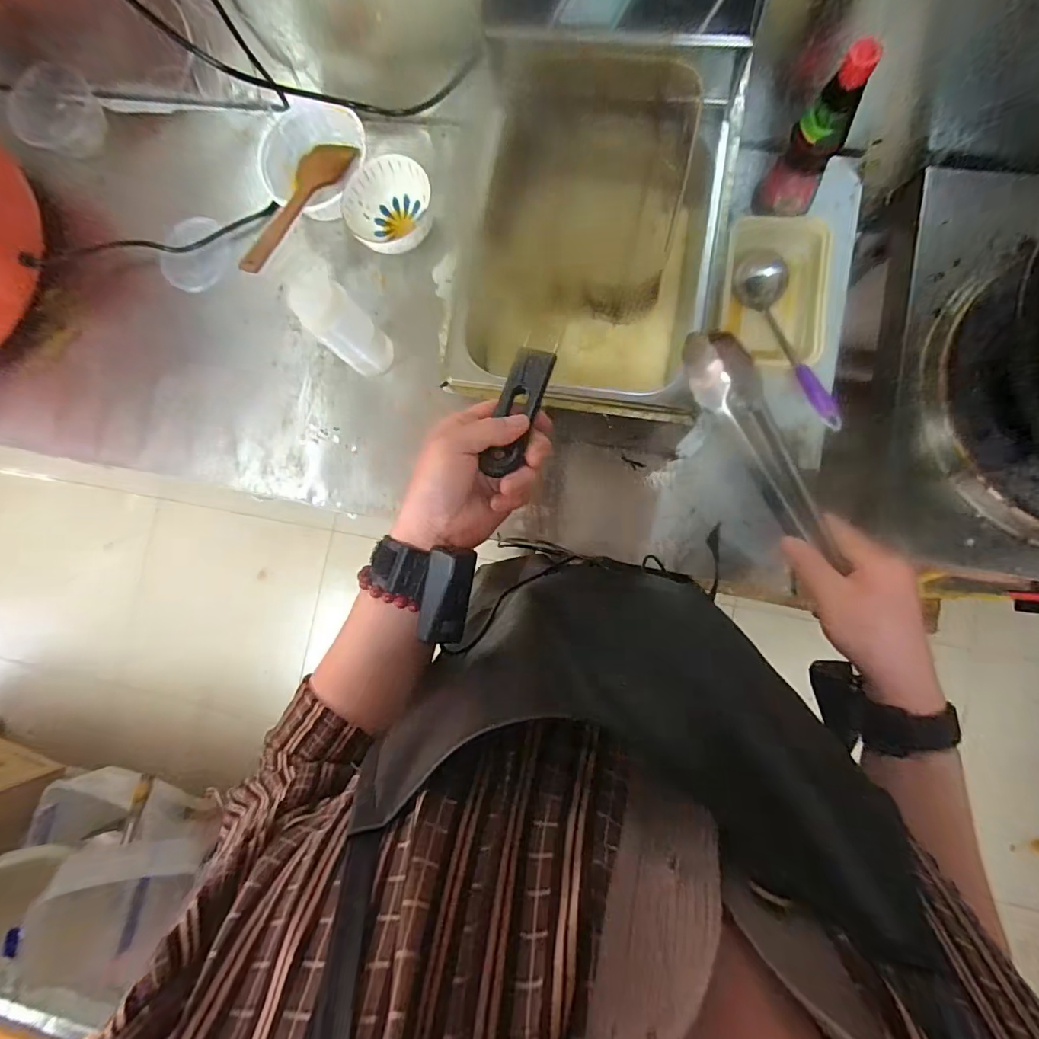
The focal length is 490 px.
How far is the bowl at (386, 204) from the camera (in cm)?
71.7
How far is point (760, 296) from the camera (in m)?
0.589
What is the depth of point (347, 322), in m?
0.613
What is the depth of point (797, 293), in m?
0.609
